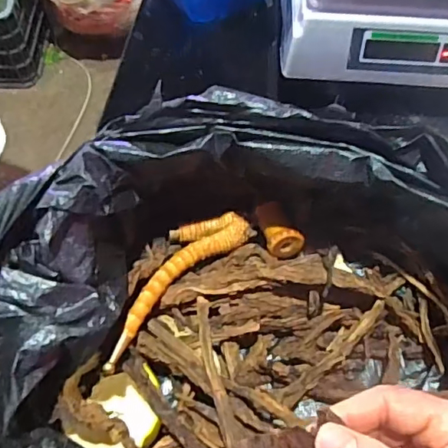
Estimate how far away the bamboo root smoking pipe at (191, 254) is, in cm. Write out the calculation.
Endpoints: (103, 367), (248, 224)
True span ≈ 14.0 cm
Span in the image = √((248 - 103)² + (367 - 224)²) = 204 px
Focal length ≈ 520 px
Distance = focal length · true span / span in the image = 520 · 14.0 / 204 = 35.7 cm
